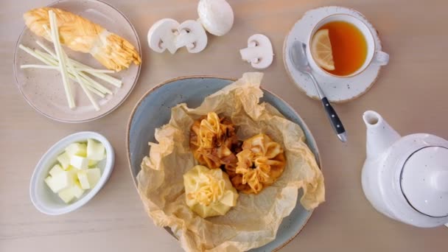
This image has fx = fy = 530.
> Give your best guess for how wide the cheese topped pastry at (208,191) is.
approximately 79 mm
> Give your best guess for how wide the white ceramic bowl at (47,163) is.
approximately 93 mm
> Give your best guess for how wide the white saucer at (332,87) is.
approximately 144 mm
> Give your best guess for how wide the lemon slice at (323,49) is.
approximately 30 mm
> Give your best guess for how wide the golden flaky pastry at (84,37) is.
approximately 47 mm
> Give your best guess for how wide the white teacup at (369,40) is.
approximately 88 mm
